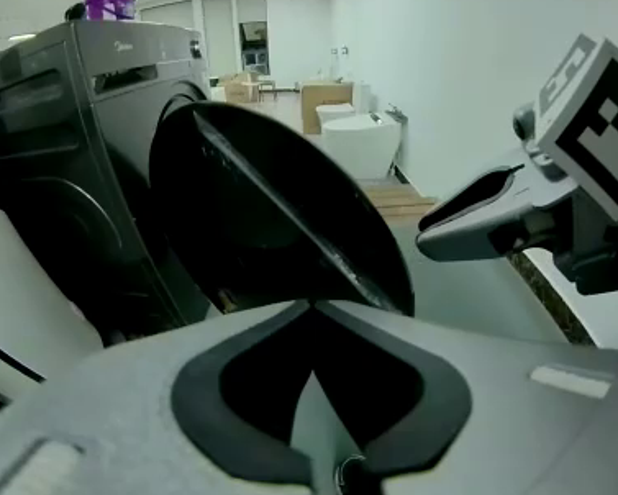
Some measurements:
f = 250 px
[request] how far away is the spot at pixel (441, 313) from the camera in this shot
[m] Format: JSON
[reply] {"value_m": 0.833}
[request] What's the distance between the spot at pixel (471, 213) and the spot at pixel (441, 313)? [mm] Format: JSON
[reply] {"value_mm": 799}
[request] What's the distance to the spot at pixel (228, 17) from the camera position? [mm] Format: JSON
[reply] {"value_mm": 3875}
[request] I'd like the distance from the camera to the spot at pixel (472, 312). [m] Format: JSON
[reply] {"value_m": 0.813}
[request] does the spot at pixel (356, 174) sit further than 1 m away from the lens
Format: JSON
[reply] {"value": true}
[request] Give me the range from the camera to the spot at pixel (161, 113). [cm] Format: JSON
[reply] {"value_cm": 44.6}
